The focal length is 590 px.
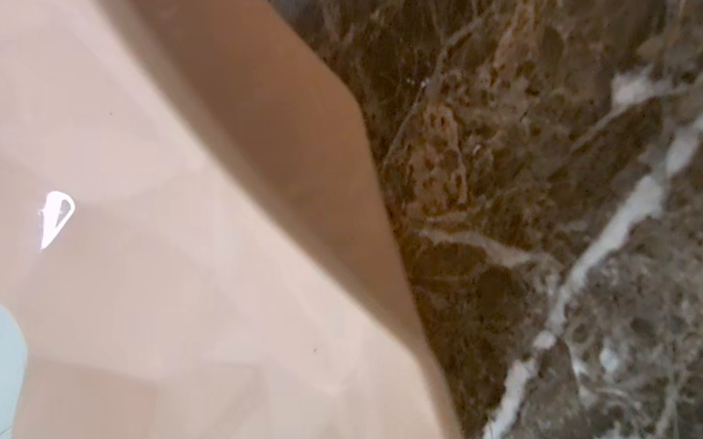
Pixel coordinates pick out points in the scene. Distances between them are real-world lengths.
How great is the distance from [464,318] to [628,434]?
45 mm

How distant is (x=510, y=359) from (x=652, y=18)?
0.08 m

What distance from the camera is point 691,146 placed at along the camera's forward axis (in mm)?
96

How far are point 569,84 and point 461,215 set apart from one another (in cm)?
4.1

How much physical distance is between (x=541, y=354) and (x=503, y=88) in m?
0.06

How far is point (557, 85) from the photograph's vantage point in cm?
11.3

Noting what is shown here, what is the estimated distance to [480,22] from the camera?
124 millimetres

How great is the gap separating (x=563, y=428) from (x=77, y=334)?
166mm

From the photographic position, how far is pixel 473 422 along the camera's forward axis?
0.15m

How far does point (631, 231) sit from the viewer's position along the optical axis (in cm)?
10.8

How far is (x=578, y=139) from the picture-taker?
112 millimetres

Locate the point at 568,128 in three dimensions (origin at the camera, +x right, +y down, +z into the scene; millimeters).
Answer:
(44, -17, 114)

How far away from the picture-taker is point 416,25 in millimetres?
138

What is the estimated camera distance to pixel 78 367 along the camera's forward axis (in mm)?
226

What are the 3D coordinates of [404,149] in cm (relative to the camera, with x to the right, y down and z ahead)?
(1.4, -1.7, 15.0)

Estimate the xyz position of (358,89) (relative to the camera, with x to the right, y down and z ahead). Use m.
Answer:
(0.003, -0.032, 0.157)

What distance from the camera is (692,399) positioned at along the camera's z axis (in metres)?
0.11
